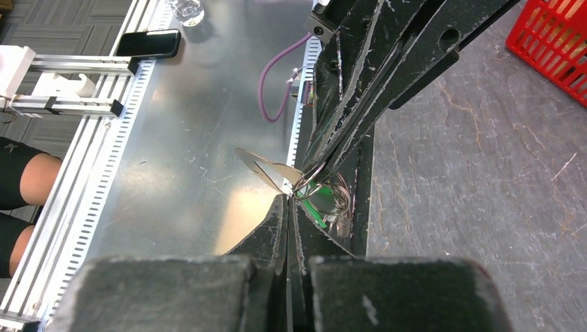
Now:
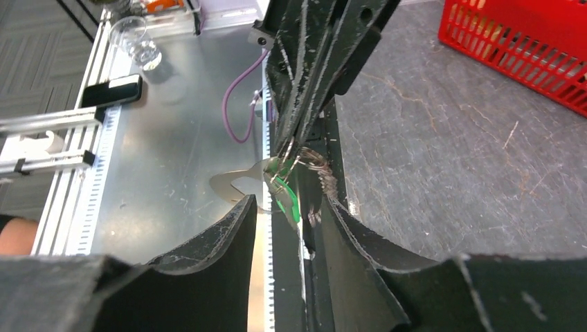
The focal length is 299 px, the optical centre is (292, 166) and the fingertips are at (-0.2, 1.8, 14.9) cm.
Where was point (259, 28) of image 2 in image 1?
[319, 15]
